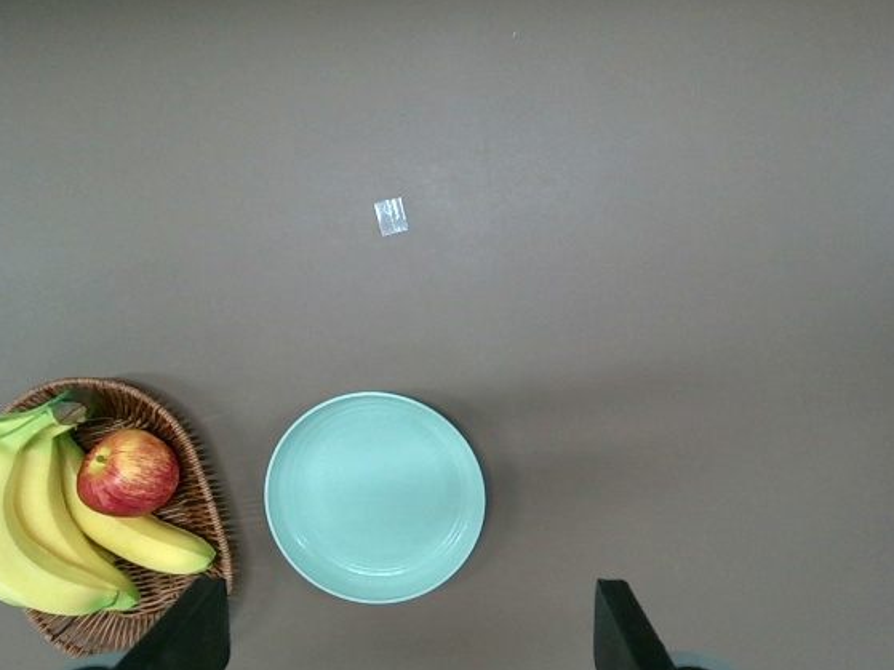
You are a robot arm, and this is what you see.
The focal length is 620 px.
What vertical jog, in the gripper's own frame, puts the fingertips in line with the small pale scrap at pixel (391,215) (centimetres)? Reply in plain English.
=> Moving 15.5 centimetres up aligns it.
How far are the tips of the gripper jaws from the plate at pixel (375,494) (centimetres)? Reply in plain English.
=> Looks like 42.2 centimetres.
How far left or right should I steer the arm to line up with the small pale scrap at pixel (391,215) (centimetres)? Reply in plain English.
=> Roughly 4.5 centimetres left.
Estimate how much forward motion is left before the fingertips draw even with the small pale scrap at pixel (391,215). [centimetres] Reply in plain English.
=> Around 39.7 centimetres to go.
